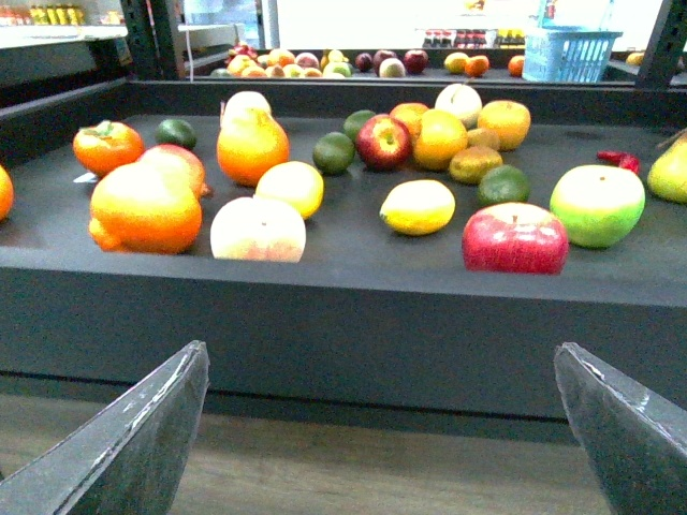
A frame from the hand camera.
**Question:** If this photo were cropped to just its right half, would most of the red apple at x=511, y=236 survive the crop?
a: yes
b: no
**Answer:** a: yes

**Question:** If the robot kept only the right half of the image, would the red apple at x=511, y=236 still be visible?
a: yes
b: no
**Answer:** a: yes

